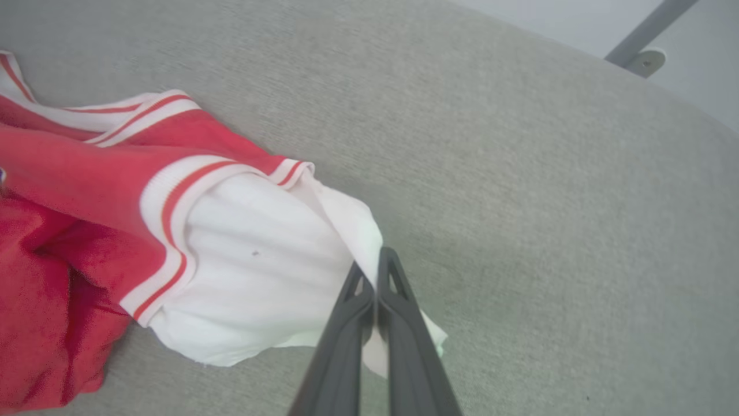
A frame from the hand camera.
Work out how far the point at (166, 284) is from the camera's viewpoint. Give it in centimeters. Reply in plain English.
The photo places the point at (166, 284) at a depth of 12.2cm.

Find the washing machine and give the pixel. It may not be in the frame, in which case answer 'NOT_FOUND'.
NOT_FOUND

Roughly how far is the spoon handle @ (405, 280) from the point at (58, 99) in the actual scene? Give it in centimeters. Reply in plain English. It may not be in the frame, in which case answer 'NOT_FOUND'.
NOT_FOUND

